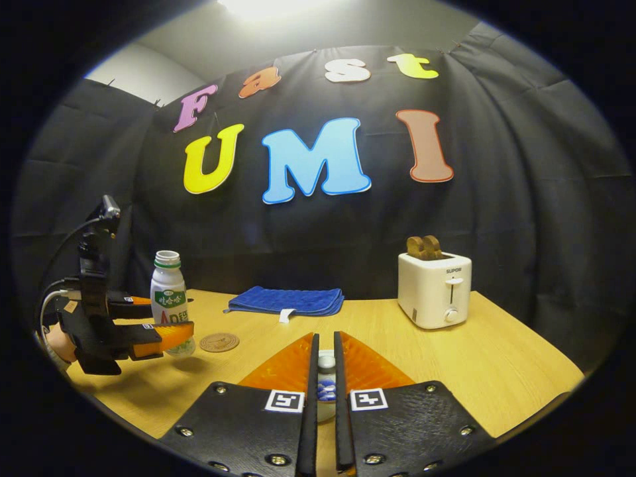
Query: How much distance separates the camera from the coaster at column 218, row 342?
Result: 14.4 in
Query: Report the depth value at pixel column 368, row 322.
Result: 18.6 in
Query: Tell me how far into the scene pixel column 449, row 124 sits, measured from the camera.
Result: 21.9 in
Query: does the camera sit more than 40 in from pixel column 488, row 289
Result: no
